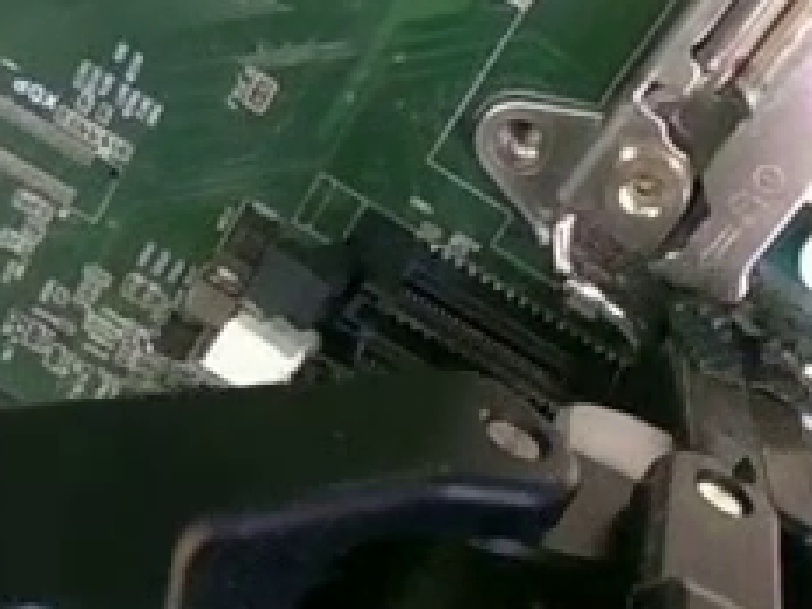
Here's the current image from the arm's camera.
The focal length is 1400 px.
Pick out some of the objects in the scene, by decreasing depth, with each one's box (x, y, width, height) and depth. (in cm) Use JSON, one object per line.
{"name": "silver screw", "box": [497, 119, 49, 53], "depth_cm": 14.6}
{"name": "silver screw", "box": [612, 144, 81, 76], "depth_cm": 14.2}

